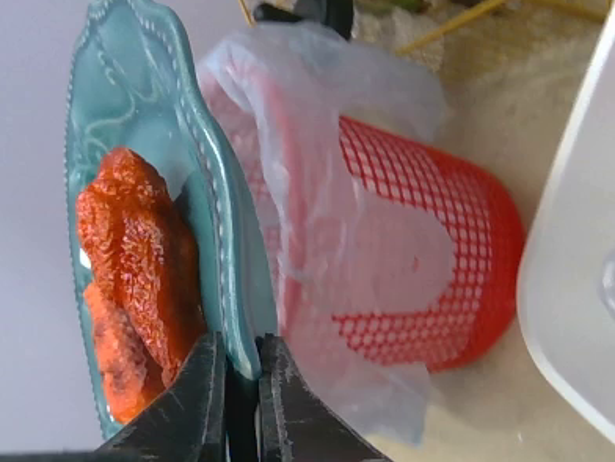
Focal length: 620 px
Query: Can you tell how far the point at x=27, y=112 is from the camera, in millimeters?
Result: 580
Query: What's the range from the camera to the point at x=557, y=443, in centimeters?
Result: 42.7
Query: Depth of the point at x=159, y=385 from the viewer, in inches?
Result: 6.1
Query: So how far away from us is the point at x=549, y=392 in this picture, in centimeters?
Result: 43.9
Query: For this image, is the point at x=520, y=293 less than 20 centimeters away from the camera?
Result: No
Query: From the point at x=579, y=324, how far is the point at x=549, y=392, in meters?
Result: 0.096
